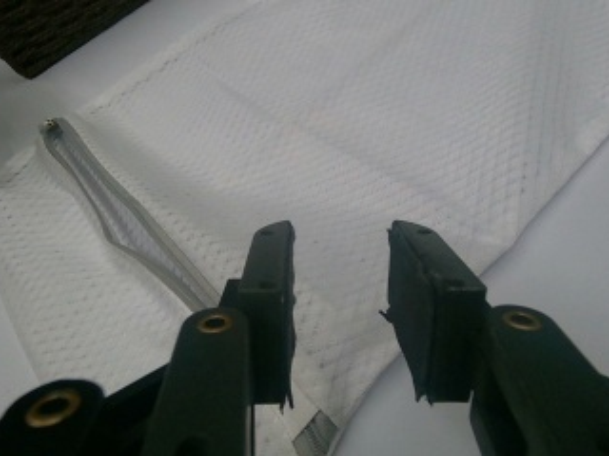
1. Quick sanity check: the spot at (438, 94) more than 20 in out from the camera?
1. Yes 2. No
2
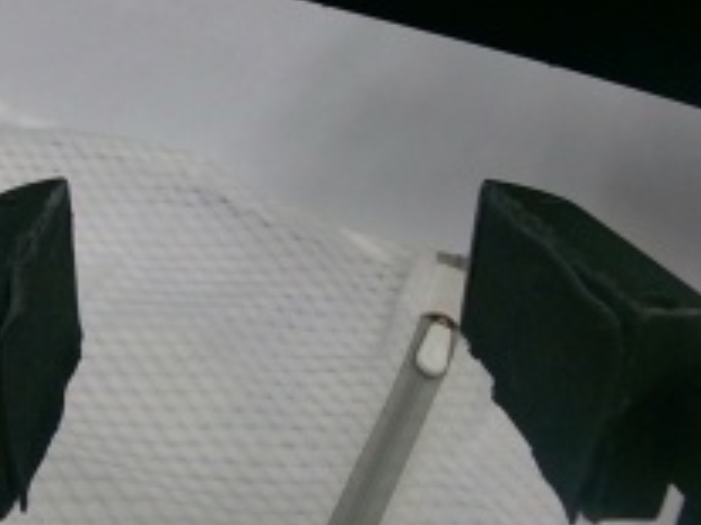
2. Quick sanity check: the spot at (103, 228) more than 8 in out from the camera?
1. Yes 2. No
1
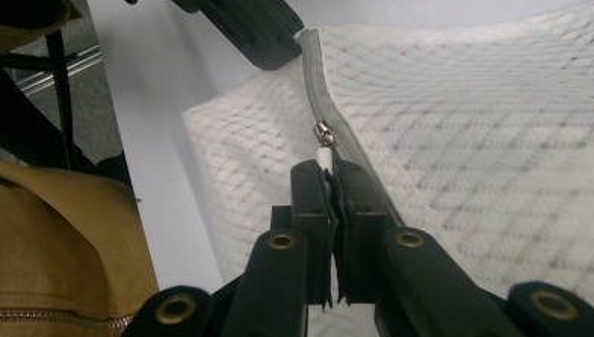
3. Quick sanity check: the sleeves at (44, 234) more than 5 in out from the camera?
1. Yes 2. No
1
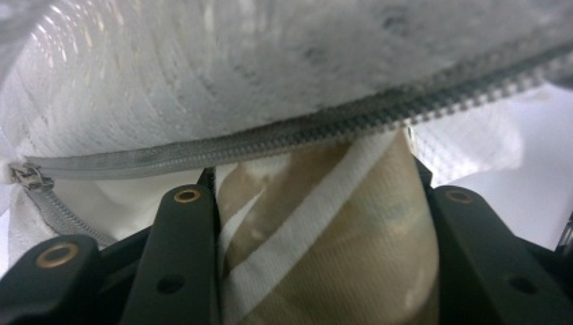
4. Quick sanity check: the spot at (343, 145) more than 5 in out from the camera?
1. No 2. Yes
1
